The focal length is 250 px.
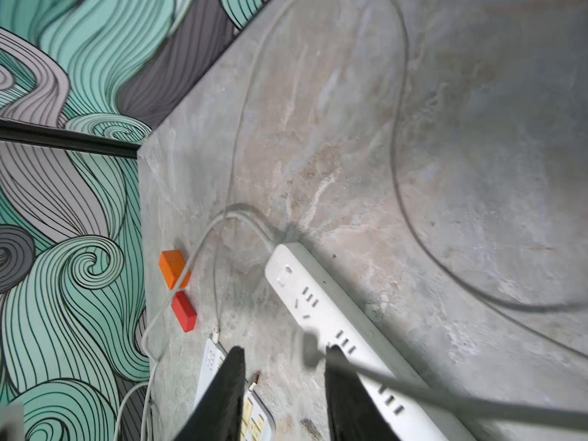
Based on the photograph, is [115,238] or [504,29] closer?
[504,29]

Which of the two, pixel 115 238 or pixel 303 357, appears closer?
pixel 303 357

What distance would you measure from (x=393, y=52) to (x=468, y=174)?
9.8cm

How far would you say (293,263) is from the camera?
223 millimetres

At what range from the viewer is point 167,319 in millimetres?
465

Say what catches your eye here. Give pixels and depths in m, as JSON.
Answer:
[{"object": "small connector", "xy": [216, 337], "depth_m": 0.336}]

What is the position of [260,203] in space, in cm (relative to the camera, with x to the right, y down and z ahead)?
(-3.9, -1.9, 27.8)

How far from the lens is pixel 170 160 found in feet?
1.418

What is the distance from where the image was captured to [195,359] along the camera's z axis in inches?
15.29

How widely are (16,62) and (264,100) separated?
1.290ft

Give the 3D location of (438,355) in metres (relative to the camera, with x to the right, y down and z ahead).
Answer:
(0.095, 0.083, 0.170)

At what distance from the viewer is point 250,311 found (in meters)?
0.294

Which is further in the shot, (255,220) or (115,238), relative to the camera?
(115,238)

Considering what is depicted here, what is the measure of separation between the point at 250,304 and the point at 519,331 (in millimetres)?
232

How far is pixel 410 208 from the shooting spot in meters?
0.179

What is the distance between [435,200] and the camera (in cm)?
16.9

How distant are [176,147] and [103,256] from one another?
36.1 cm

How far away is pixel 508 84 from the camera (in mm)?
145
